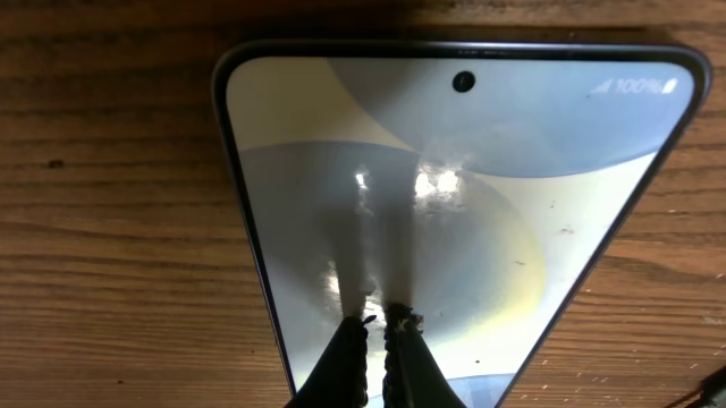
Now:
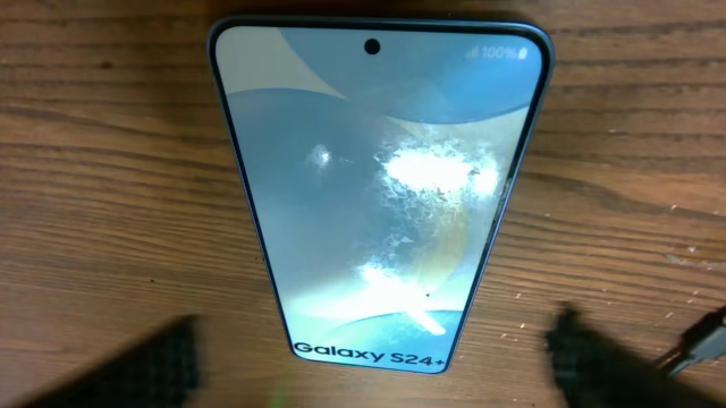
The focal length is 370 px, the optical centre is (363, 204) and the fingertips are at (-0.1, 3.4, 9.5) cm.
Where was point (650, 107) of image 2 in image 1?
[716, 187]
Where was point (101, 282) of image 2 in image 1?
[52, 389]
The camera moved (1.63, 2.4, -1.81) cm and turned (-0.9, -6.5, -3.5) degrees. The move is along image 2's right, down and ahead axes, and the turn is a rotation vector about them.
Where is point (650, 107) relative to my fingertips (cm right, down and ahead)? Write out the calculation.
Match in image 1: (716, 187)
Lens distortion: small
With the camera's turn undone = (716, 187) rotated by (0.9, 6.5, 3.5) degrees = (807, 204)
Shift in x = 807 - 650 = 157 px
Pixels from centre = 807 - 363 = 444 px
Depth = (focal length × move right - pixels from centre × move ahead) / shift = (370 × 1.63 - 444 × (-1.81)) / 157 = (603.1 - (-803.64)) / 157 = 1406.74 / 157 = 9.0 cm
Right of the camera = (x - centre x) × depth / focal length = (650 - 363) × 9.0 / 370 = 7.0 cm
Down from the camera = (y - centre y) × depth / focal length = (107 - 204) × 9.0 / 370 = -2.4 cm
From the fingertips = (right, down, depth) - fingertips = (7.0, -2.4, 9.0) - (-0.1, 3.4, 9.5) = (7.1, -5.8, -0.5) cm
Between the fingers? no
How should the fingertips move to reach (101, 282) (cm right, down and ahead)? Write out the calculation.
Match in image 1: (52, 389)
Lens distortion: small
With the camera's turn undone = (52, 389) rotated by (0.9, 6.5, 3.5) degrees = (110, 351)
Shift in y = 351 - 282 = 69 px
Pixels from centre = 351 - 204 = 147 px
Depth = (focal length × move down - pixels from centre × move ahead) / shift = (370 × 2.4 - 147 × (-1.81)) / 69 = (888 - (-266.07)) / 69 = 1154.07 / 69 = 16.7 cm
Right of the camera ≈ -12.0 cm
Down from the camera ≈ 3.6 cm
From the fingertips = (right, down, depth) - fingertips = (-12.0, 3.6, 16.7) - (-0.1, 3.4, 9.5) = (-11.9, 0.2, 7.2) cm
Between the fingers? no
